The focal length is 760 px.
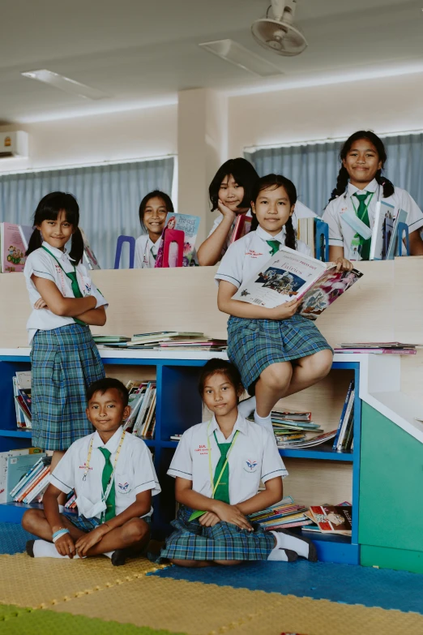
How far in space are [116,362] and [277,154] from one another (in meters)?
3.84

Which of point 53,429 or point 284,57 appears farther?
point 284,57

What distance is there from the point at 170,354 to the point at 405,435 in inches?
33.8

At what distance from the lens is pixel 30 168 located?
23.6 ft

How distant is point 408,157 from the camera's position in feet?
19.0

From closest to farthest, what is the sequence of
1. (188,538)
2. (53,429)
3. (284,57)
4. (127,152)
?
(188,538) → (53,429) → (284,57) → (127,152)

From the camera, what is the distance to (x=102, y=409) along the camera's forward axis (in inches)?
96.6

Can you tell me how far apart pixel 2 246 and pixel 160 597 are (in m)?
1.92

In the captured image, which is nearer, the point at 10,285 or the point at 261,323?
the point at 261,323

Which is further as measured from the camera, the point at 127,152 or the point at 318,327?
the point at 127,152

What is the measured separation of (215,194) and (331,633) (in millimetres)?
1840

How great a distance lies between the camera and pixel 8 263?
3.36m

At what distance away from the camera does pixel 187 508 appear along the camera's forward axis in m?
2.42

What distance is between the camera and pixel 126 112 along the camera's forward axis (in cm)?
676

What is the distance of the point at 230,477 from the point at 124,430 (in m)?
0.41

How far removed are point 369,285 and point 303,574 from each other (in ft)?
3.30

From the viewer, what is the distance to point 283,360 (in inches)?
91.8

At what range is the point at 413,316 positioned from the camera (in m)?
2.55

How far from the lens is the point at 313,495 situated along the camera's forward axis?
2705 millimetres

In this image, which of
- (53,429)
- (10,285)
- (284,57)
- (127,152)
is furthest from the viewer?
(127,152)

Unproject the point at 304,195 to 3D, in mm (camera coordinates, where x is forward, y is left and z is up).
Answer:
(6094, -746, 984)

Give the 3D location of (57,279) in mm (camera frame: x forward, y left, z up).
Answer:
(2719, 554, 137)

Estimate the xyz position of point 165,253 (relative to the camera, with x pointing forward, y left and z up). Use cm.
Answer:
(307, 19, 26)
